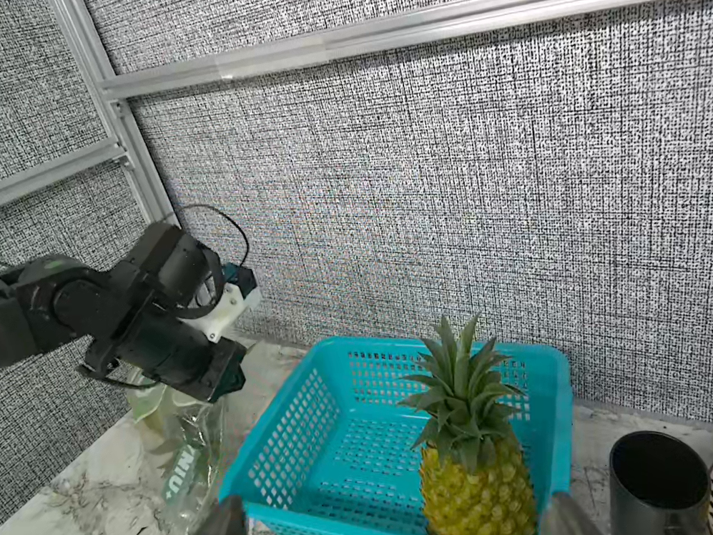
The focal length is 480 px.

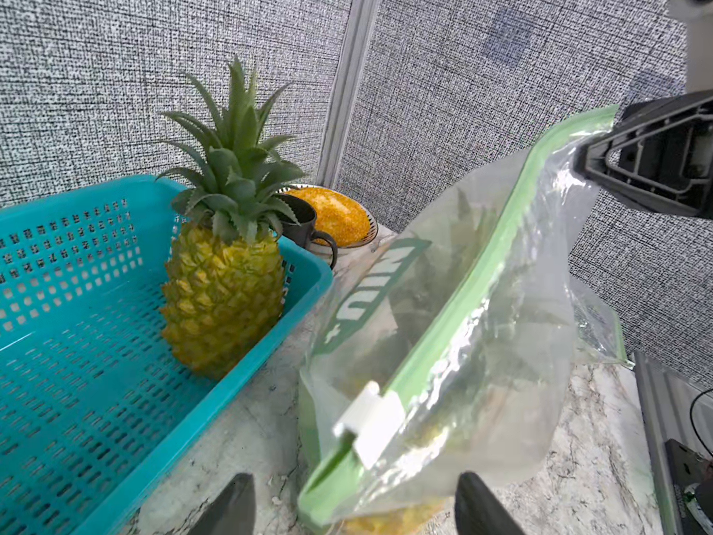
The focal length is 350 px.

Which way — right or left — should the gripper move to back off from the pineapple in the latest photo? Right.
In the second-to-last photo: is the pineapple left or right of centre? Right.
